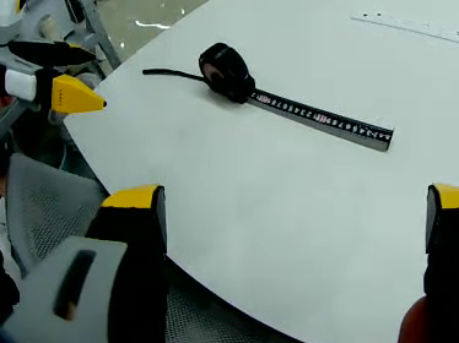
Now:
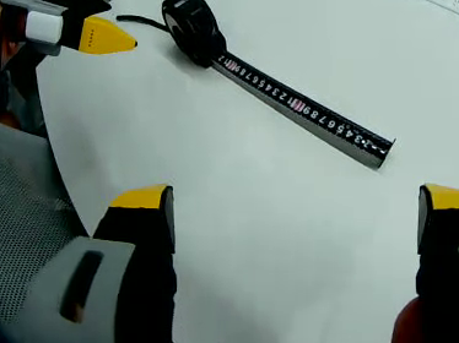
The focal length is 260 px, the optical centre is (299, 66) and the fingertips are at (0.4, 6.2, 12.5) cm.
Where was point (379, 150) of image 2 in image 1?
[385, 137]
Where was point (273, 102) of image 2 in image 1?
[302, 119]
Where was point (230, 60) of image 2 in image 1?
[261, 95]
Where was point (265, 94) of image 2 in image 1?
[295, 115]
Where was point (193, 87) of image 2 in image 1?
[234, 119]
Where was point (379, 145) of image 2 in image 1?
[384, 133]
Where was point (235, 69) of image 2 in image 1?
[267, 101]
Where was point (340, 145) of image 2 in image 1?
[356, 139]
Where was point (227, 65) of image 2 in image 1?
[260, 99]
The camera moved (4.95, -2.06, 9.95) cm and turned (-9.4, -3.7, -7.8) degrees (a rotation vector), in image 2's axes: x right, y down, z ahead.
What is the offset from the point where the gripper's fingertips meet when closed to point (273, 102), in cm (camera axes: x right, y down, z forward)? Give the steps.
Match in image 1: (302, 119)
Lens distortion: small
Corrected for the turn = (302, 119) rotated by (9.4, 3.7, 7.8) degrees = (314, 77)
Shift in x = 314 − 273 = 41 px
Pixels from centre = 314 − 299 = 15 px
Depth = (focal length × move right − pixels from centre × move ahead) ÷ shift = (260 × 4.95 − 15 × 9.95) ÷ 41 = (1287 − 149.25) ÷ 41 = 1137.75 ÷ 41 = 27.8 cm
Right of the camera = (x − centre x) × depth ÷ focal length = (273 − 299) × 27.8 ÷ 260 = -2.8 cm
Down from the camera = (y − centre y) × depth ÷ focal length = (102 − 66) × 27.8 ÷ 260 = 3.8 cm
Offset = (right, down, depth) − fingertips = (-2.8, 3.8, 27.8) − (0.4, 6.2, 12.5) = (-3.2, -2.4, 15.3) cm
Between the fingers? no
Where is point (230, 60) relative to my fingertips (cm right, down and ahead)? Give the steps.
Match in image 1: (261, 95)
Lens distortion: small
Corrected for the turn = (261, 95) rotated by (9.4, 3.7, 7.8) degrees = (277, 48)
Shift in x = 277 − 230 = 47 px
Pixels from centre = 277 − 299 = -22 px
Depth = (focal length × move right − pixels from centre × move ahead) ÷ shift = (260 × 4.95 − (-22) × 9.95) ÷ 47 = (1287 − (-218.9)) ÷ 47 = 1505.9 ÷ 47 = 32.0 cm
Right of the camera ≈ -8.8 cm
Down from the camera ≈ -0.8 cm
Offset = (right, down, depth) − fingertips = (-8.8, -0.8, 32.0) − (0.4, 6.2, 12.5) = (-9.2, -7.0, 19.5) cm
Between the fingers? no
